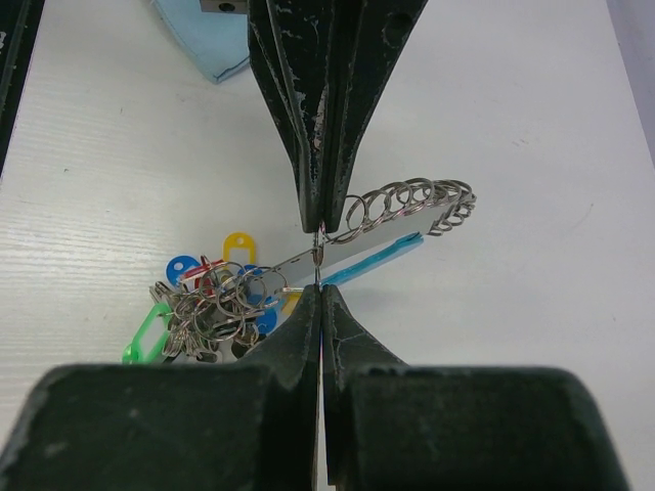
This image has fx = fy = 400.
What's the difference between how far point (613, 131) is and how far point (245, 24) is from the camera, in cm? Just the number. Answer: 18.9
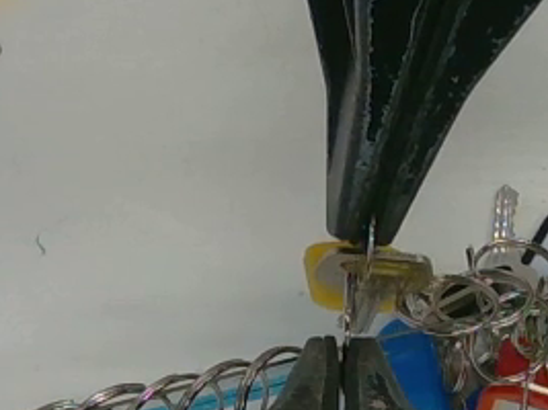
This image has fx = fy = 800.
What's the difference between how far point (315, 126) is and how far point (384, 220) is from the camera, in cm? Just the number. Answer: 17.7
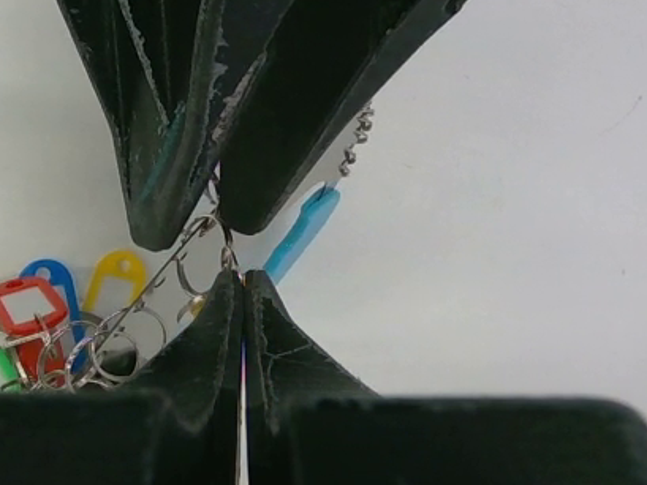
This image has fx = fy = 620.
What's the difference between how far point (630, 313) is and how far point (239, 278) is from the camera, in cm? Just the number. Answer: 34.5
